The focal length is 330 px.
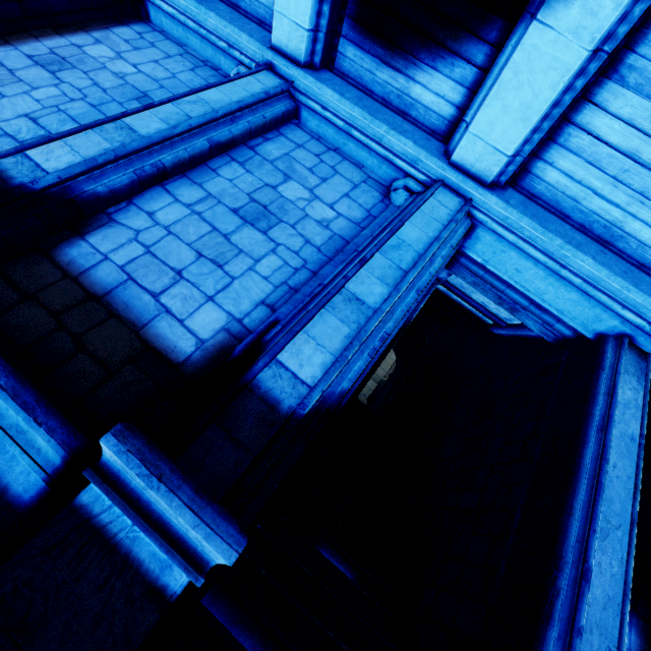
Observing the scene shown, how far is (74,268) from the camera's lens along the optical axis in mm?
2996

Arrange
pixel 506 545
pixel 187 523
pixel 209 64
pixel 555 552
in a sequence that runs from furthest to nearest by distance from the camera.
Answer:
pixel 209 64 → pixel 506 545 → pixel 555 552 → pixel 187 523

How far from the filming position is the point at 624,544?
284cm

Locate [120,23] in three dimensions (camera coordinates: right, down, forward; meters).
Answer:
(-3.24, -4.76, 5.14)

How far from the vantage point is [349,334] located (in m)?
2.88

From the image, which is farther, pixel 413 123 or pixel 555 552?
pixel 413 123

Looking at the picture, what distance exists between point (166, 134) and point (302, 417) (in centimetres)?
340

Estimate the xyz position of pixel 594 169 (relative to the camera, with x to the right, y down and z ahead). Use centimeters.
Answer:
(322, -187, 389)

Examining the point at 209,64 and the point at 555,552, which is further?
the point at 209,64

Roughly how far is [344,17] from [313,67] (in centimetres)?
68

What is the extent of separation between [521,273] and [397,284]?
2.27m

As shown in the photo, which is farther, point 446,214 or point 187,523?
point 446,214

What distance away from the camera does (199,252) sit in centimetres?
338

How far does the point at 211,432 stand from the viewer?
7.33ft

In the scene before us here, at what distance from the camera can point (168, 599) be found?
63.8 inches

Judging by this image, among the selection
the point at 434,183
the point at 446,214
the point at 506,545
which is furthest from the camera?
the point at 434,183

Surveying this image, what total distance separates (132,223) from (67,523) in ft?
9.06

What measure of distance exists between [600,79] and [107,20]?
6.88 m

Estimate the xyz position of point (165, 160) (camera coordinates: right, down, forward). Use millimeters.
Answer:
(-1783, -1840, 3623)

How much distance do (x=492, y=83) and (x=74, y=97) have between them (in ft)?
16.5

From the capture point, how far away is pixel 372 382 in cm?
2006

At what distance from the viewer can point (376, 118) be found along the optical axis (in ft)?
14.7

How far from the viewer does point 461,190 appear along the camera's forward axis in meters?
4.33
